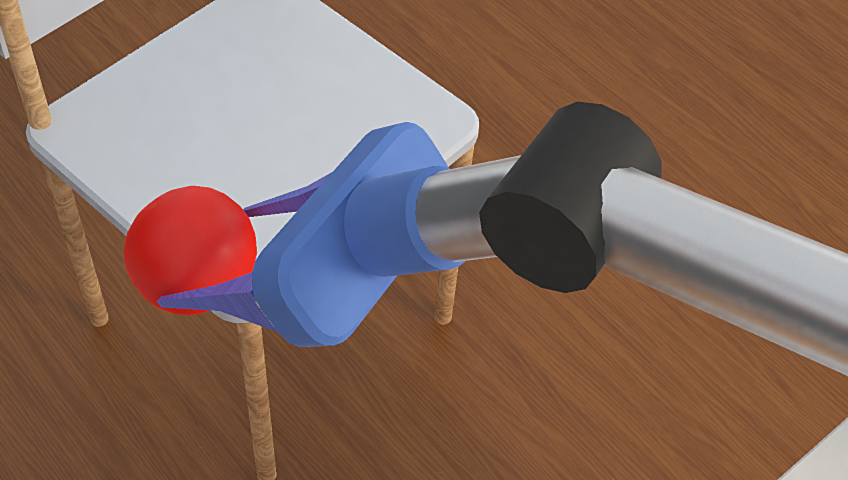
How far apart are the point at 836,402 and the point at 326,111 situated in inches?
36.38

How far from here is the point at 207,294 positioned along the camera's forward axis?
61.2 centimetres

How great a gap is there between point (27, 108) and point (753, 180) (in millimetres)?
1247

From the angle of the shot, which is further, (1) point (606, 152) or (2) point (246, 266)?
(2) point (246, 266)

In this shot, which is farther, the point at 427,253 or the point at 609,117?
the point at 427,253

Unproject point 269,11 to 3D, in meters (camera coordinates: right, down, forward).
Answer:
(-0.212, -0.313, 1.672)

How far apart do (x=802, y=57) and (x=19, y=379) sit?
152.7cm

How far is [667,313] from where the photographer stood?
1.966m

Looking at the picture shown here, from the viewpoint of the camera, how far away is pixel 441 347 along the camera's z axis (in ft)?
6.251

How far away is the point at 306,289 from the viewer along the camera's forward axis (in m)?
0.543

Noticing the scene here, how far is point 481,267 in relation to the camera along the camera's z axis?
2.000 meters

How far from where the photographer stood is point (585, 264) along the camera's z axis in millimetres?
472

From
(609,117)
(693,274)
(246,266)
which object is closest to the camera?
(693,274)

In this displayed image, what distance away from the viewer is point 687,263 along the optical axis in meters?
0.450

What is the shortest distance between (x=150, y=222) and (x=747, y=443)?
1.376 m

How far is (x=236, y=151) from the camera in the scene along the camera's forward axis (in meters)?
1.521

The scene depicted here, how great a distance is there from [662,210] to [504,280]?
1.532 m

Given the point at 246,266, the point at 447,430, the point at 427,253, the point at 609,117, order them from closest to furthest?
the point at 609,117, the point at 427,253, the point at 246,266, the point at 447,430

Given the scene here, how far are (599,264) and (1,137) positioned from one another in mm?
1833

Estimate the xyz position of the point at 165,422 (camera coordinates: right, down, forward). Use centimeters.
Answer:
(-38.2, 27.0, 180.4)

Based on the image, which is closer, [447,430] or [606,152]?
[606,152]

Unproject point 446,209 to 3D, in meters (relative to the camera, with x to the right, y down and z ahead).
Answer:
(0.010, -0.013, 0.517)

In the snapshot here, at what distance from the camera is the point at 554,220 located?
0.464 m
